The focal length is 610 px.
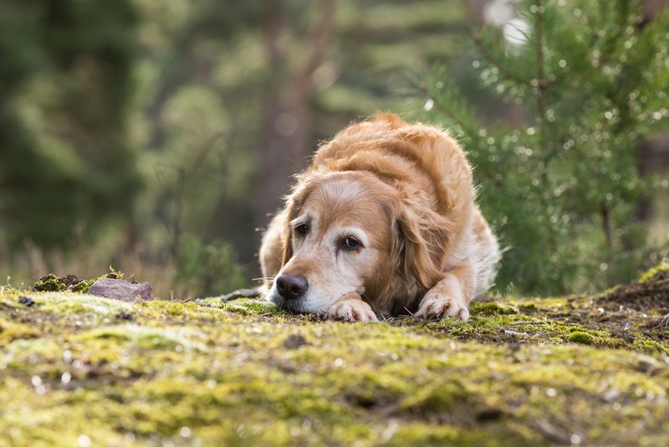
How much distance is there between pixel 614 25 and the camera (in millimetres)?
5848

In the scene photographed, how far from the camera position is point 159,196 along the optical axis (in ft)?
69.2

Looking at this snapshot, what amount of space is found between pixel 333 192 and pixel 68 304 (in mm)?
1775

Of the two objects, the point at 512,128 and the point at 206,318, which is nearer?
the point at 206,318

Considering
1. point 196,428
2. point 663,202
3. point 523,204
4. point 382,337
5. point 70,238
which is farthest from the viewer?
point 70,238

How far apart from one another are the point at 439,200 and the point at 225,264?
3051mm

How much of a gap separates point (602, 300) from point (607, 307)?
0.22 m

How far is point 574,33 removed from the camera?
5.96 meters

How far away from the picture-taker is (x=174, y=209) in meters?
23.2

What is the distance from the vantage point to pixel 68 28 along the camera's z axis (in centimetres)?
1465

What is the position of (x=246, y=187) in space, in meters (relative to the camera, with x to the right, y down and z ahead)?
(-3.67, -1.48, 25.59)

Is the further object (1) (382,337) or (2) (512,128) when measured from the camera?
(2) (512,128)

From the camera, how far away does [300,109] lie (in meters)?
19.4

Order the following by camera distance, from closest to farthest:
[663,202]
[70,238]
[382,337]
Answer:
[382,337] → [663,202] → [70,238]

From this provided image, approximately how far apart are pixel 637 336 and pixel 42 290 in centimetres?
343

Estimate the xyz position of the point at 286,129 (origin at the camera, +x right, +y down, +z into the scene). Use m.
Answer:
(-1.60, -3.13, 20.45)

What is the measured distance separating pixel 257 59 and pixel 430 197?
16.8m

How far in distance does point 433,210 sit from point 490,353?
1913 millimetres

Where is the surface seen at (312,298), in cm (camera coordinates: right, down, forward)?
(-13, 44, 358)

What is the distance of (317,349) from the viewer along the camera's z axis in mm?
2346

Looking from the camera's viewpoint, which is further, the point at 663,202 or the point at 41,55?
the point at 41,55

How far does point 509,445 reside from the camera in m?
1.71

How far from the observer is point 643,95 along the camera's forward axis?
583 centimetres
